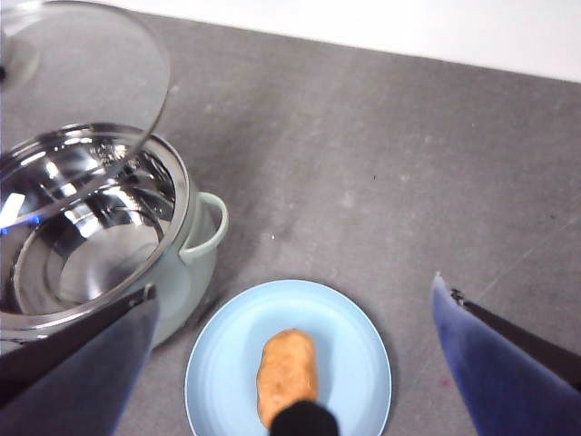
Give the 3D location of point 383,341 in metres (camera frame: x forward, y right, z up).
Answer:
(0.441, 0.092, -0.135)

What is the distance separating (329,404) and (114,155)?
346mm

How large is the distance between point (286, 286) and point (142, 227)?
19.4cm

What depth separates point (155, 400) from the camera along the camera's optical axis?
1.374 feet

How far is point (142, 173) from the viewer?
46.5 centimetres

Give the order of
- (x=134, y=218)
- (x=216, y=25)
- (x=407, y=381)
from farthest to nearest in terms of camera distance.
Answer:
1. (x=216, y=25)
2. (x=134, y=218)
3. (x=407, y=381)

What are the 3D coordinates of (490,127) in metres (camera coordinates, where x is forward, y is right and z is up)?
(0.608, 0.285, 0.132)

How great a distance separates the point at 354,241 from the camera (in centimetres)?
51.1

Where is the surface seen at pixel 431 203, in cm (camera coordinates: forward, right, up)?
(53.8, 17.6, 1.8)

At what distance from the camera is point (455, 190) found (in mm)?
547

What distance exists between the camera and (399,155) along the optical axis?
58.6cm

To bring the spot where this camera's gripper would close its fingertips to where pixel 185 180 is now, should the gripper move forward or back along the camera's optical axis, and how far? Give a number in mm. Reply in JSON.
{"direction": "forward", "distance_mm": 274}

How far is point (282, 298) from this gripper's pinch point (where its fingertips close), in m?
0.332

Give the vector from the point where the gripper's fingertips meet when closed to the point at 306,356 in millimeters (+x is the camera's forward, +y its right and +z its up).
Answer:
(246, 8, -104)

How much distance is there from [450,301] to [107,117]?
66.9 cm

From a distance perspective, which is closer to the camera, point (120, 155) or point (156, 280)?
point (156, 280)

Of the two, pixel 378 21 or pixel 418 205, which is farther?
pixel 378 21

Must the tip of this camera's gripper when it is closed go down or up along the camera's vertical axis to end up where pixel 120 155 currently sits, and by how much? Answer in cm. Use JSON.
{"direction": "up", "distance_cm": 9.3}

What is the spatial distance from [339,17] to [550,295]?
544mm

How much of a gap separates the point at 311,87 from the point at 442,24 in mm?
230

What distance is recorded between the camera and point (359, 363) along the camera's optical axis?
425 mm

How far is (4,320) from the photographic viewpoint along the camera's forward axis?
341 mm

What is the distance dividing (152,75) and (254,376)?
54.1 cm

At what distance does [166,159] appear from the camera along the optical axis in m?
0.427

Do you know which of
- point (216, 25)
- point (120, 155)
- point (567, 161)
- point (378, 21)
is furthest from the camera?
point (216, 25)

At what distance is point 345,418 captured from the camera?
1.305ft

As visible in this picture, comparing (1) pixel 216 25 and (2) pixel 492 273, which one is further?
(1) pixel 216 25
